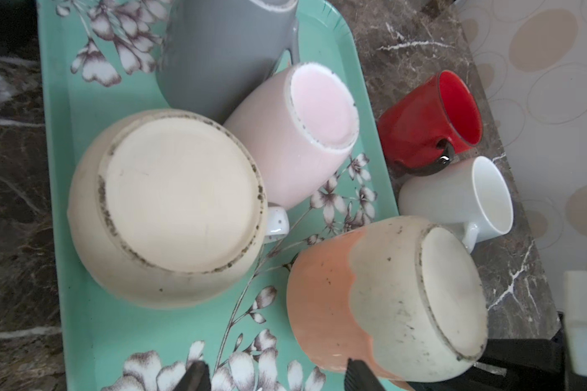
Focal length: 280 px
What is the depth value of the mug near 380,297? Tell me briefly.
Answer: In this image, the depth of the mug near 380,297 is roughly 0.14 metres.
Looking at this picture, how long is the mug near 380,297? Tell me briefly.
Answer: The length of the mug near 380,297 is about 0.12 metres.
